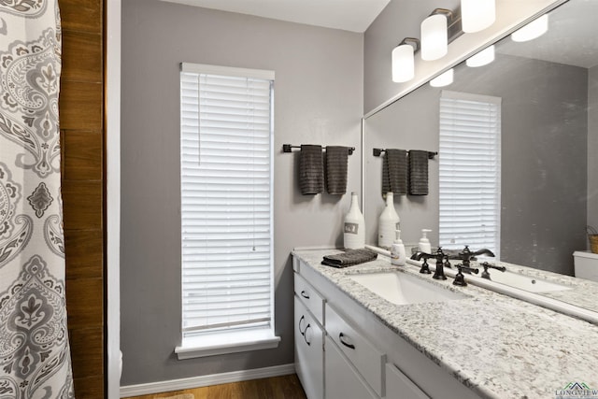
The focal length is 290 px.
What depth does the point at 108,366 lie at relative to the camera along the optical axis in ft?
3.35

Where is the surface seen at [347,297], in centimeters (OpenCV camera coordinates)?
(20, 40, 120)

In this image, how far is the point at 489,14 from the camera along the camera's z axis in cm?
115

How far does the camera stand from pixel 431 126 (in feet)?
4.95

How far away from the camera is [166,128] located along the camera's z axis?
187cm

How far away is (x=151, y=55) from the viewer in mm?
1836

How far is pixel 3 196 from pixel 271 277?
1.54 m

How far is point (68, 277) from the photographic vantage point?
95cm

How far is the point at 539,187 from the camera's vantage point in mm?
998

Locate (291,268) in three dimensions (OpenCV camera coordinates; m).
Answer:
(-0.05, 0.49, 2.08)

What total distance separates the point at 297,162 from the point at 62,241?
146 centimetres

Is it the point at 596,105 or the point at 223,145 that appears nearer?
the point at 596,105

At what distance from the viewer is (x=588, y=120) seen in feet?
2.84

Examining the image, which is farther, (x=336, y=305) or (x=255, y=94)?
(x=255, y=94)

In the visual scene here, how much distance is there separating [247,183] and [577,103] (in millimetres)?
1662

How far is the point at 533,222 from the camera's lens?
1.03 m

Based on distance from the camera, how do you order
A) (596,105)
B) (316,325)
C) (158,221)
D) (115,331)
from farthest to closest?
1. (158,221)
2. (316,325)
3. (115,331)
4. (596,105)

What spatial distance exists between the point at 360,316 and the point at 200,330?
51.9 inches

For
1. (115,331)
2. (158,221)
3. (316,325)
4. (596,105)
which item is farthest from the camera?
(158,221)

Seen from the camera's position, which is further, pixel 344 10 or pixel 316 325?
pixel 344 10

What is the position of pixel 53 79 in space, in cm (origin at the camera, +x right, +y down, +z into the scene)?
(-70, -34, 83)

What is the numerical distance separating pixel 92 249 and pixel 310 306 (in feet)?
3.64

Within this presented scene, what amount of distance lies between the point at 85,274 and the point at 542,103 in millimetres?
1618
